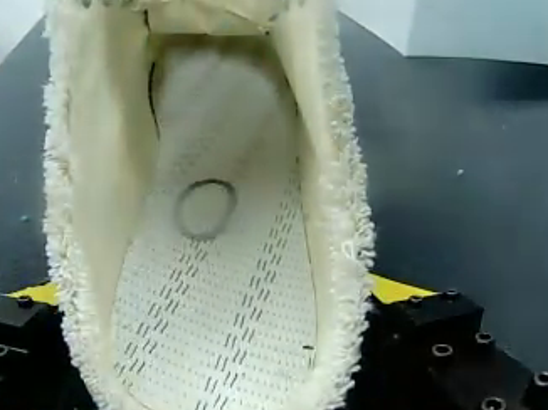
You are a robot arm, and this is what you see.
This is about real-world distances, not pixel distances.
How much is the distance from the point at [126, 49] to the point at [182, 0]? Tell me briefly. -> I get 38 mm.
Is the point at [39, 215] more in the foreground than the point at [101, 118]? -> No.
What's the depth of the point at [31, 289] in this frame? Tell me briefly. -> It's 83 mm away.
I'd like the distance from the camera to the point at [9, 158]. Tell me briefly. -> That's 155 mm.
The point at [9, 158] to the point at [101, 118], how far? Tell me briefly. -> roughly 108 mm
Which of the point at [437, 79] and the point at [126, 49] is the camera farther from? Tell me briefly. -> The point at [437, 79] sits farther back.
